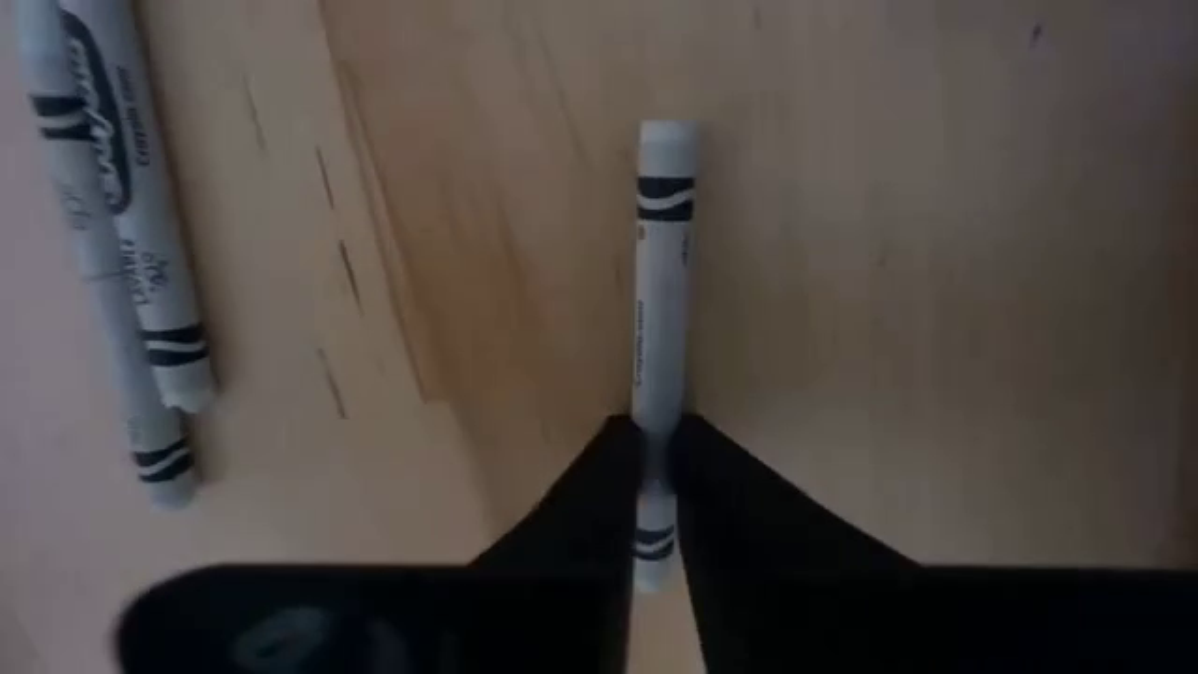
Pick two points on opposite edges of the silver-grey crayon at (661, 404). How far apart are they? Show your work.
Physical size ≈ 8.0 cm
Opposite edges: (657, 591), (668, 121)
Size in pixels = √((668 - 657)² + (591 - 121)²) = 470 px
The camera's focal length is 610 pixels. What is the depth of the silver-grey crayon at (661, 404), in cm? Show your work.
Depth = focal length · physical size / size in pixels = 610 · 8.0 / 470 = 10.4 cm
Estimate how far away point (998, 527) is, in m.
0.111
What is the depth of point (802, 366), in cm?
10.4
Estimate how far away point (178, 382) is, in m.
0.102
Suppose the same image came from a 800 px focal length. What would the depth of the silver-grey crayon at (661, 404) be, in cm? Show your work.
Depth = focal length · physical size / size in pixels = 800 · 8.0 / 470 = 13.6 cm
